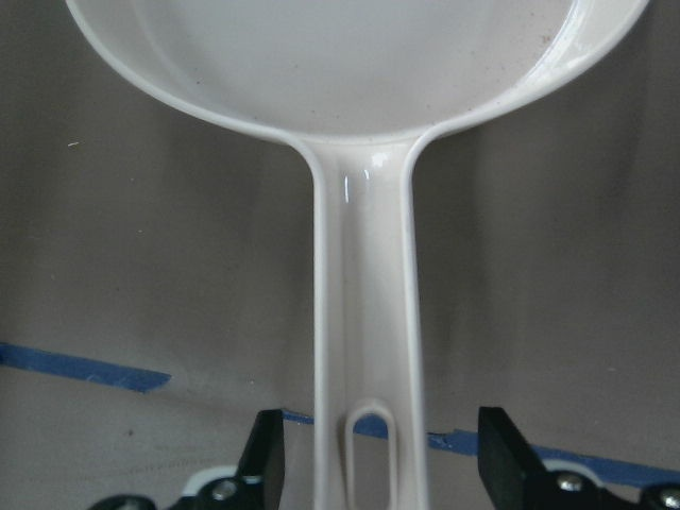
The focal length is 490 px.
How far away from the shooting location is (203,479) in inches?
4.40

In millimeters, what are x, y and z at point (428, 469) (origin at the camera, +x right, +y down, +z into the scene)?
(38, 92, 213)

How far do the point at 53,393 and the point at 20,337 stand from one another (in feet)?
0.096

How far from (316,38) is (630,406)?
205 millimetres

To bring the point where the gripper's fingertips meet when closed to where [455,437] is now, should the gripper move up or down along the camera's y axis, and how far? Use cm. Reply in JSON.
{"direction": "down", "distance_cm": 2.0}

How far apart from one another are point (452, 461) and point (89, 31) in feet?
0.694

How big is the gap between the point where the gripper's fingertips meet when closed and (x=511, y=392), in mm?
79

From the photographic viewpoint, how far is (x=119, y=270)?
21.8 cm

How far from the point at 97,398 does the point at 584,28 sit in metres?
0.260

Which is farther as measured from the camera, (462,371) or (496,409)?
(462,371)

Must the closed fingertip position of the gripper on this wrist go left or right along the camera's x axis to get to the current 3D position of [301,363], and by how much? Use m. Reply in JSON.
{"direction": "left", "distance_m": 0.030}

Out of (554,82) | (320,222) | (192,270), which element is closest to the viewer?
(320,222)

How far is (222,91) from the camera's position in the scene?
0.209 m

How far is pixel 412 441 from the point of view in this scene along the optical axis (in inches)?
5.04

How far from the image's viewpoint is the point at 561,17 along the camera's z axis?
0.661 ft

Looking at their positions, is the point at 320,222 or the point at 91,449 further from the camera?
the point at 91,449

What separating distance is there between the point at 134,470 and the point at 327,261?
155mm

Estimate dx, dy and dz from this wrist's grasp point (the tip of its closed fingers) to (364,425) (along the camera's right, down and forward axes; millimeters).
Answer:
(-2, 15, 53)

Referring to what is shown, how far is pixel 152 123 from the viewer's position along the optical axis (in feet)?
0.710

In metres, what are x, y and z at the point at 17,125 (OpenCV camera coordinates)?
(-0.145, -0.059, 0.220)

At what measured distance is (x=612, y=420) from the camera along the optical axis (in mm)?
208

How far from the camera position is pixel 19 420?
0.723 feet

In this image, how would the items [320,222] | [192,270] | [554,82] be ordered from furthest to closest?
[192,270], [554,82], [320,222]

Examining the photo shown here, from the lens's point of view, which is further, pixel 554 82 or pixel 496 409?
pixel 554 82

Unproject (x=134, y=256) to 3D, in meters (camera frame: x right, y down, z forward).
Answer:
(-0.091, 0.000, 0.218)

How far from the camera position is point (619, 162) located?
0.206m

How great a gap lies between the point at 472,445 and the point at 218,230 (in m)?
0.144
